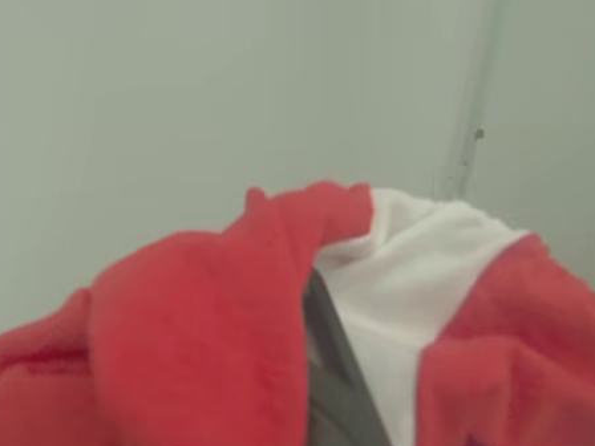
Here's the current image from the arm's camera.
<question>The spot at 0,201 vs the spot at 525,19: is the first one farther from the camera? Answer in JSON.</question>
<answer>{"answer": false}</answer>
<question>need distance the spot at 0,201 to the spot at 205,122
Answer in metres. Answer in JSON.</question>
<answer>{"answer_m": 0.235}</answer>
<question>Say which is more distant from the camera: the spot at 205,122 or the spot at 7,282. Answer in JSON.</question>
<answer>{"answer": "spot at 205,122"}</answer>
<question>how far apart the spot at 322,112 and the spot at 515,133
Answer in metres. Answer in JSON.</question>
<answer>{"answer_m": 0.560}</answer>
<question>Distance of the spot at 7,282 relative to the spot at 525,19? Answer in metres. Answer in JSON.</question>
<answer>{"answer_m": 1.021}</answer>
